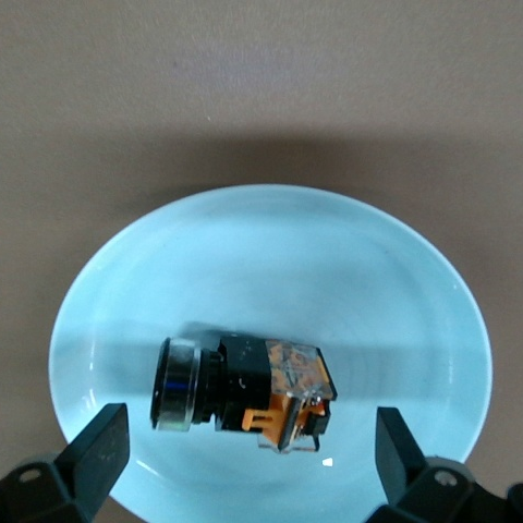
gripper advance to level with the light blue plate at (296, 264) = 0.018 m.
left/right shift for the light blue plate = Right 0.016 m.
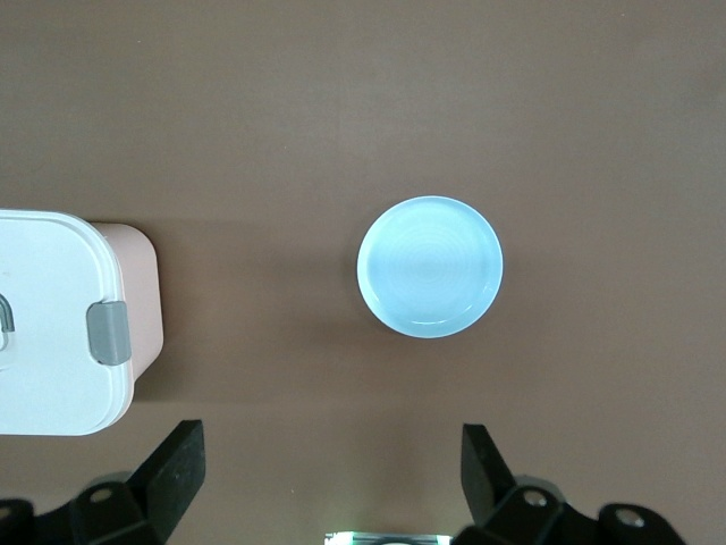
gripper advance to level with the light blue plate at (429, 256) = 0.415 m.
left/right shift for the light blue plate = Right 0.097 m.
